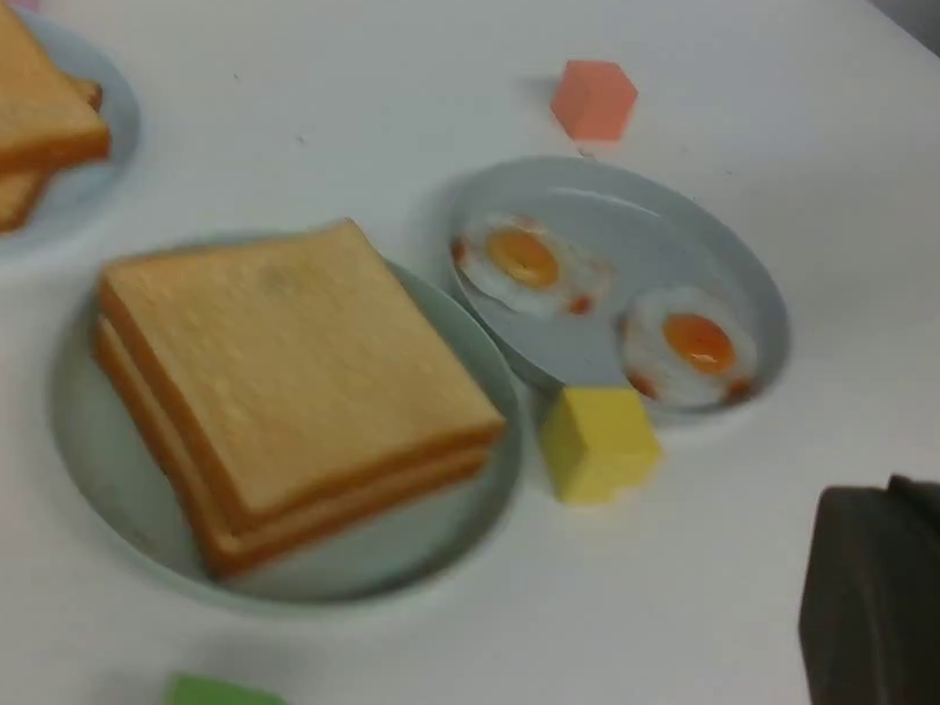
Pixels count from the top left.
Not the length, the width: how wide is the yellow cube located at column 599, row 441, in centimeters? roughly 4.7 cm
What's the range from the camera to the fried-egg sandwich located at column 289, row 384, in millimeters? roughly 375 mm
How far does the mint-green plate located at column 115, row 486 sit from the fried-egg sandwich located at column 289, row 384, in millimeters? roughly 70 mm
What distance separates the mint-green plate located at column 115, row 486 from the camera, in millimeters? roughly 368 mm
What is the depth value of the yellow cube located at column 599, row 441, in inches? roughly 16.4 in
